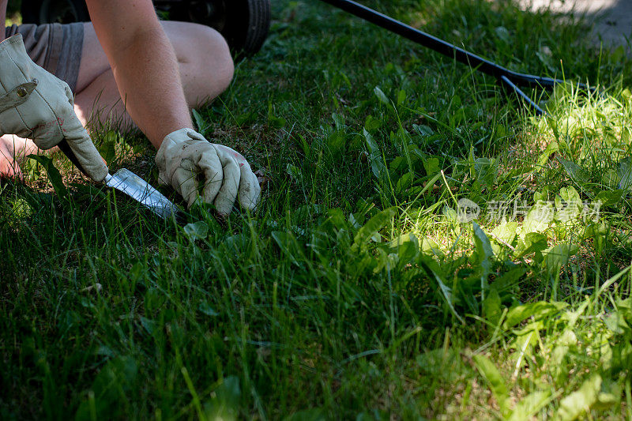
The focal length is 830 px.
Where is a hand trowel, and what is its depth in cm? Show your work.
Pixel: (133, 189)
Opposite edges: (58, 144), (181, 216)
Size in the image = √((181 - 58)² + (216 - 144)²) = 143 px
Real size ≈ 21.9 cm
Depth = focal length × real size / size in the image = 830 × 21.9 / 143 = 127.1 cm
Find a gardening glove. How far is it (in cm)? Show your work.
Pixel: (207, 170)
Opposite edges: (160, 147), (258, 198)
Size in the image = √((258 - 160)² + (198 - 147)²) = 110 px
Real size ≈ 17.0 cm
Depth = focal length × real size / size in the image = 830 × 17.0 / 110 = 128.3 cm
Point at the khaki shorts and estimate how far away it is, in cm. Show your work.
Pixel: (54, 47)
Opposite edges: (13, 25), (78, 64)
Size in the image = √((78 - 13)² + (64 - 25)²) = 76 px
Real size ≈ 14.2 cm
Depth = focal length × real size / size in the image = 830 × 14.2 / 76 = 155.1 cm
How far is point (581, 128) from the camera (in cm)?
144.2
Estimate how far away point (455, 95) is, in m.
1.57
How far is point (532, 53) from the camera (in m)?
1.80
